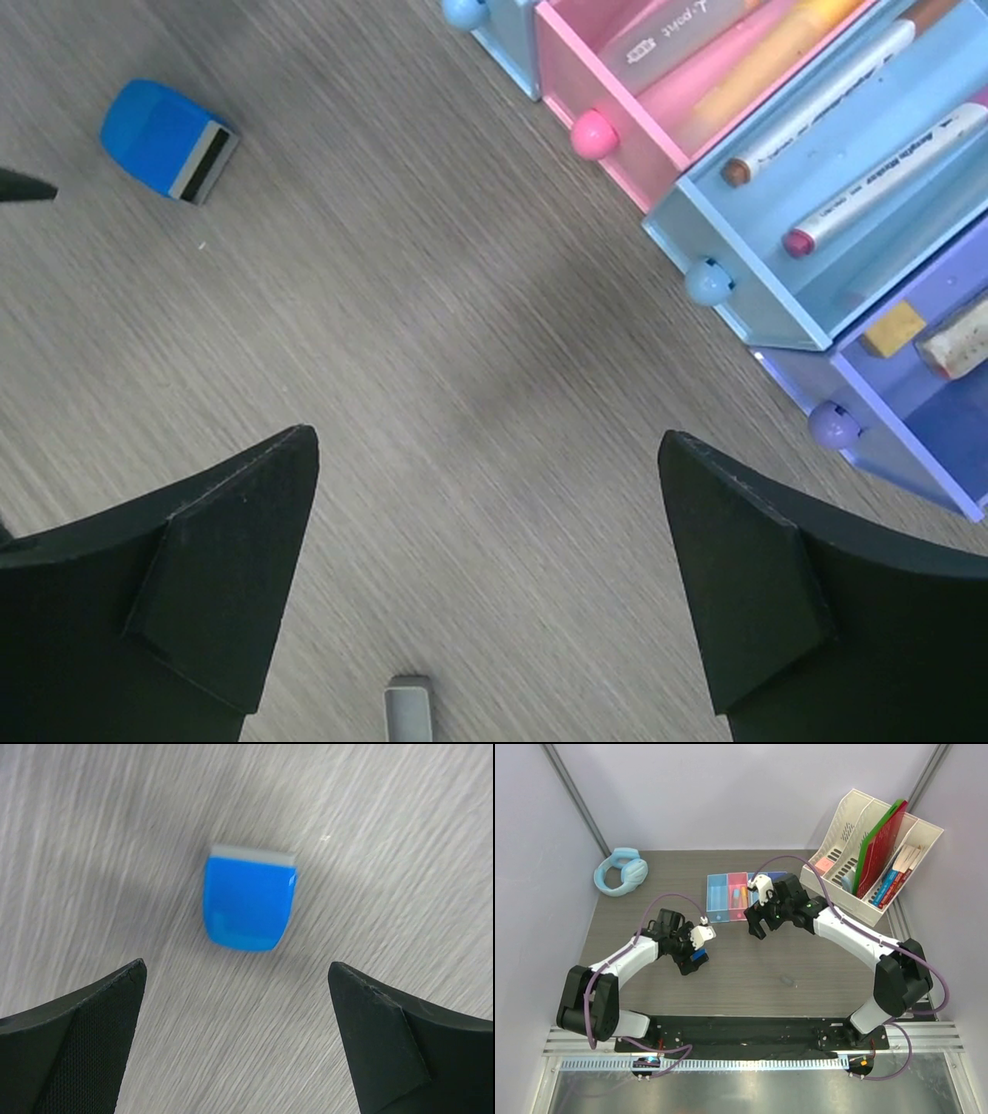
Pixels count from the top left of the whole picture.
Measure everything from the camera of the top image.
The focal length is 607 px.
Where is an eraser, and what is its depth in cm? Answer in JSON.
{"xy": [410, 716], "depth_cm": 29.5}
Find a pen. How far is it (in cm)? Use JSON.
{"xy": [679, 35], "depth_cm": 25.1}
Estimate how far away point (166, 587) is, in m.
0.082
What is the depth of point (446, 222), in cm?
28.2
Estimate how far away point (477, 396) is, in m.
0.285
